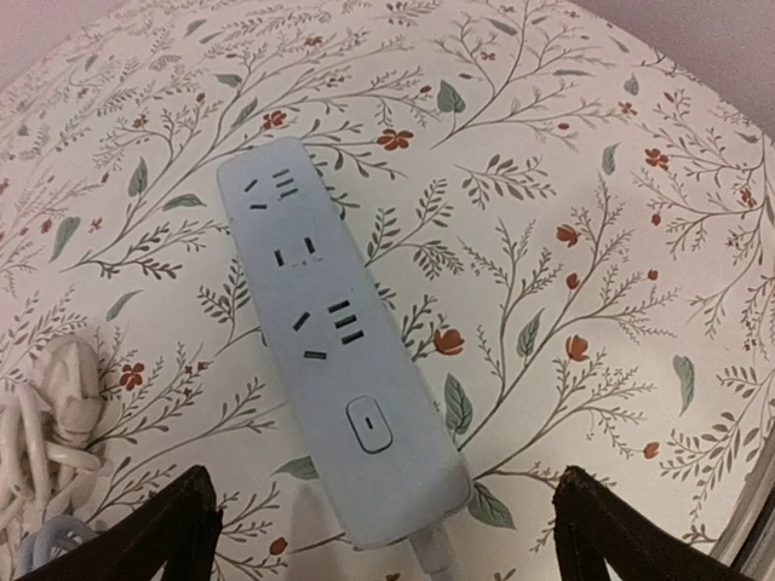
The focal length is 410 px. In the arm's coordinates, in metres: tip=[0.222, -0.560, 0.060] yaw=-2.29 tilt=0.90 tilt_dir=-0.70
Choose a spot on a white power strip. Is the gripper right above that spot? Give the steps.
White power strip: at (391, 466)
Spot straight below the gripper: (387, 493)
Error right in the image ≈ 0.001 m
Error up in the image ≈ 0.009 m
Image right, in the arm's axes = (cos(yaw), sin(yaw)) = (cos(-2.29), sin(-2.29)) = (-0.659, -0.752)
Image up, in the arm's axes = (-sin(yaw), cos(yaw)) = (0.752, -0.659)
Move = error right · image right + error up · image up = 0.001 · (-0.659, -0.752) + 0.009 · (0.752, -0.659) = (0.006, -0.007) m
Target = tip + move = (0.222, -0.560) + (0.006, -0.007) = (0.228, -0.567) m
Length of the move = √(0.006² + (-0.007)²) = 0.009 m
Lined up (within 0.02 m)? 0.009 < 0.02, so yes
